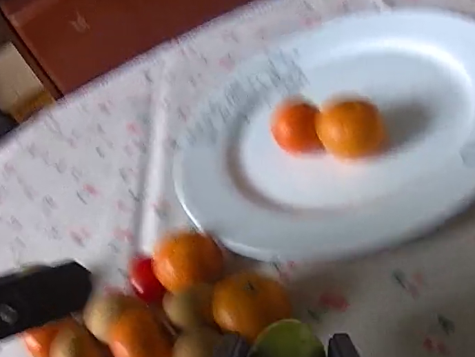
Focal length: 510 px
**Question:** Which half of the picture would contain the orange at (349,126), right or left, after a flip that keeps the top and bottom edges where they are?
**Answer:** left

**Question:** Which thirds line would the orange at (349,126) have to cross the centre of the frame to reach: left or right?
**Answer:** left

